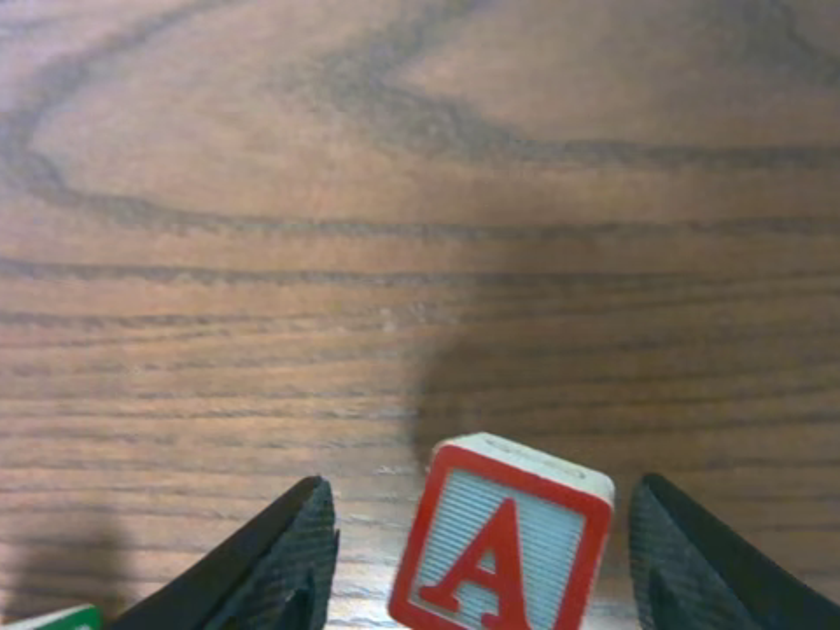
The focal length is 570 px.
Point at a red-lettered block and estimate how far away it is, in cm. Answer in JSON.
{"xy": [506, 541], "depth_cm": 8.7}
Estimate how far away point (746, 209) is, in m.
0.117
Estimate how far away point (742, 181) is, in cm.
11.8
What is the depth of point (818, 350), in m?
0.110
